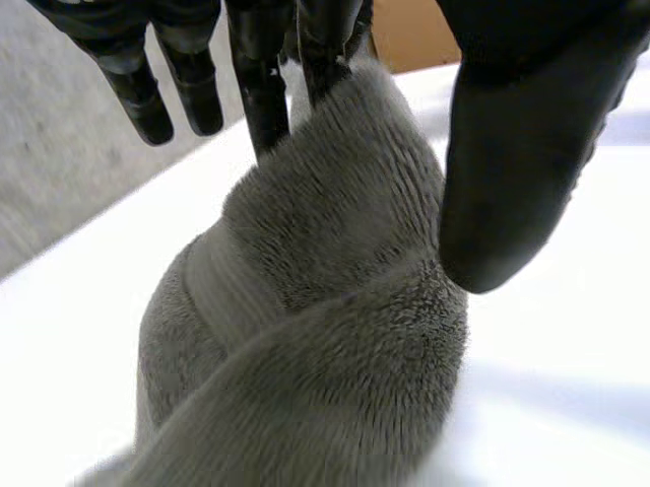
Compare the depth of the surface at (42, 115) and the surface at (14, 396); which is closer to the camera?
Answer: surface at (14, 396)
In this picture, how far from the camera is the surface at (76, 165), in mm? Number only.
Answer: 695
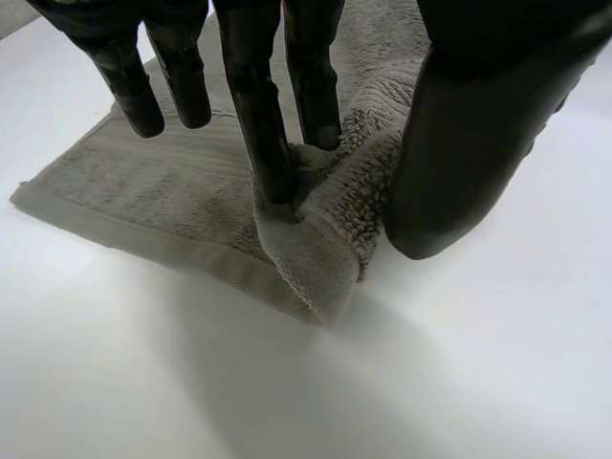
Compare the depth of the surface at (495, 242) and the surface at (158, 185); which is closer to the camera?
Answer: surface at (495, 242)
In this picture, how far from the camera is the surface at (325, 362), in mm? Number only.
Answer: 158
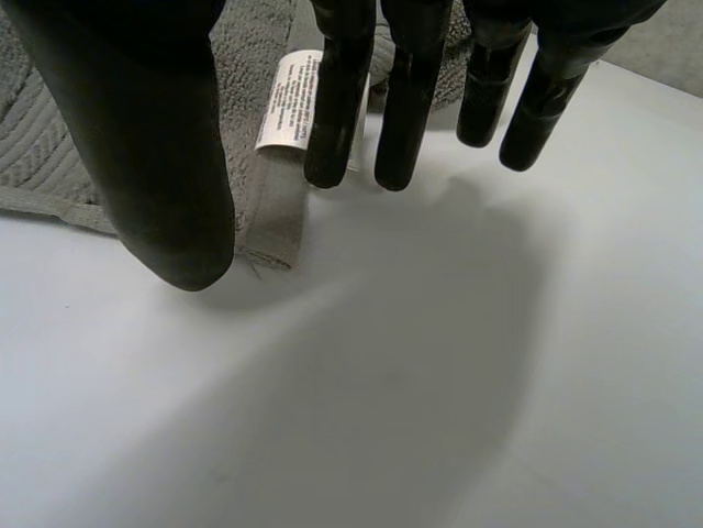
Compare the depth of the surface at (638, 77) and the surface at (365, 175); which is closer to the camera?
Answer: surface at (365, 175)
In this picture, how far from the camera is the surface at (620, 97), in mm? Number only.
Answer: 419
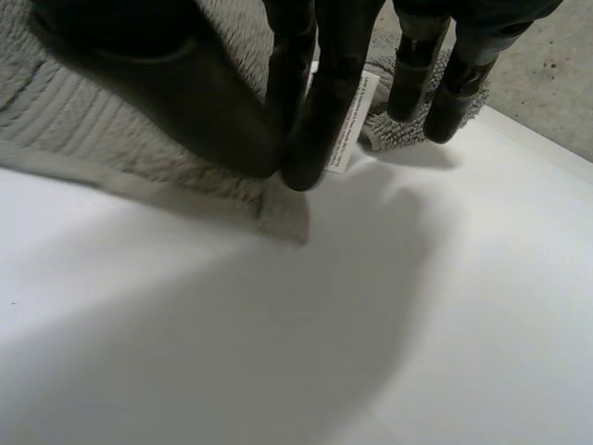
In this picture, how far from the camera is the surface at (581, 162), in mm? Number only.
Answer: 438
